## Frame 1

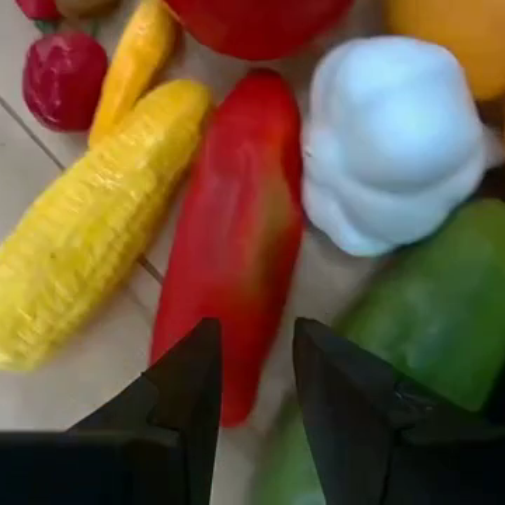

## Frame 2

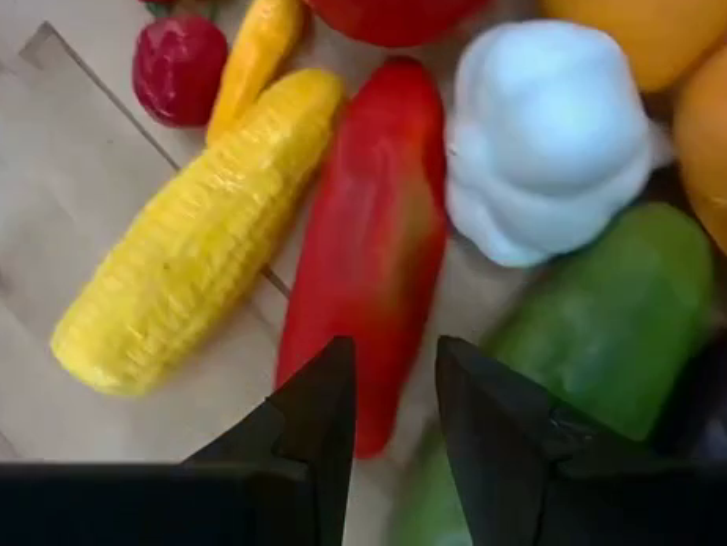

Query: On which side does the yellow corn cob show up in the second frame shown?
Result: left
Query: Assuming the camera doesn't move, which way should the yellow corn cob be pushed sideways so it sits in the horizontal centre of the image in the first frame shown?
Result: right
